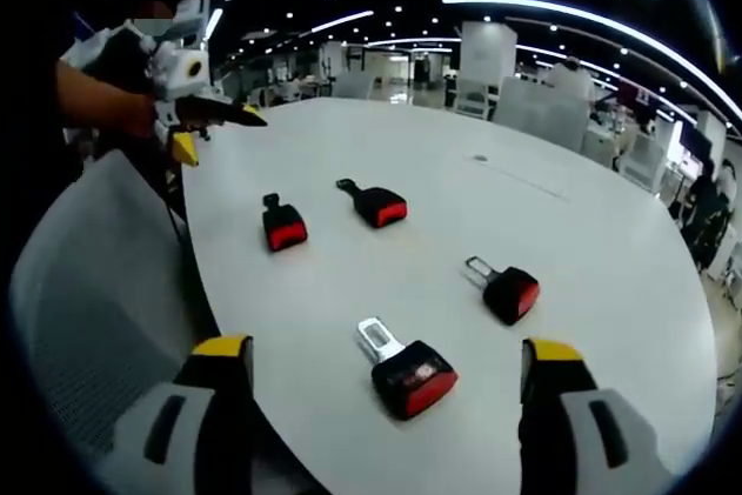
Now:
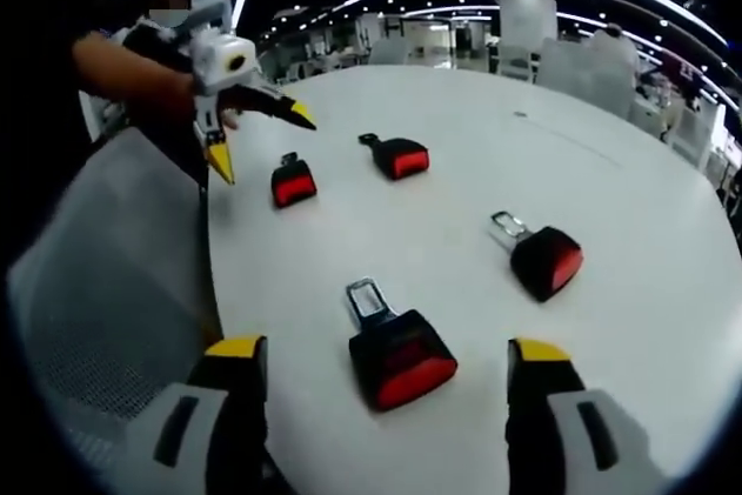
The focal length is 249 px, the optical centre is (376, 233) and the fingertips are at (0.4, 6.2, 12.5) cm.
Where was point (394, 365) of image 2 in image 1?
[411, 383]
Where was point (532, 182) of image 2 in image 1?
[494, 227]
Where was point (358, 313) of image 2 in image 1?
[370, 346]
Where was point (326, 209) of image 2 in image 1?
[318, 255]
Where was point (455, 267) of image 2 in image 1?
[439, 304]
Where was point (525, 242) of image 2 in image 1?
[494, 281]
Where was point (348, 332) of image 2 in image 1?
[363, 362]
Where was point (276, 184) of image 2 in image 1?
[270, 229]
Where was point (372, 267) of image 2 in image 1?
[369, 305]
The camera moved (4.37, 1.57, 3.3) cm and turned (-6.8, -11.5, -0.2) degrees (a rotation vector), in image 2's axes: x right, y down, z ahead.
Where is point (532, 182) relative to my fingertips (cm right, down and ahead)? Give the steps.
Same point in image 1: (494, 227)
Lens distortion: too large to triangulate
Depth ≈ 25.5 cm
Right of the camera ≈ 18.8 cm
Down from the camera ≈ -6.1 cm
From the fingertips = (right, down, depth) - fingertips = (18.8, -6.1, 25.5) - (0.4, 6.2, 12.5) = (18.4, -12.3, 13.0) cm
Between the fingers? no
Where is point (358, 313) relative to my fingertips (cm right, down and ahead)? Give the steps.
Same point in image 1: (370, 346)
Lens distortion: small
Corrected for the turn = (370, 346) rotated by (6.8, 11.5, 0.2) degrees = (419, 313)
Shift in x = 419 - 358 = 61 px
Pixels from centre = 419 - 376 = 43 px
Depth = (focal length · move right - pixels from centre · move ahead) / shift = (249 · 4.37 - 43 · 3.3) / 61 = (1088.13 - 141.9) / 61 = 946.23 / 61 = 15.5 cm
Right of the camera ≈ -1.2 cm
Down from the camera ≈ 5.2 cm
From the fingertips = (right, down, depth) - fingertips = (-1.2, 5.2, 15.5) - (0.4, 6.2, 12.5) = (-1.6, -1.0, 3.0) cm
Between the fingers? no
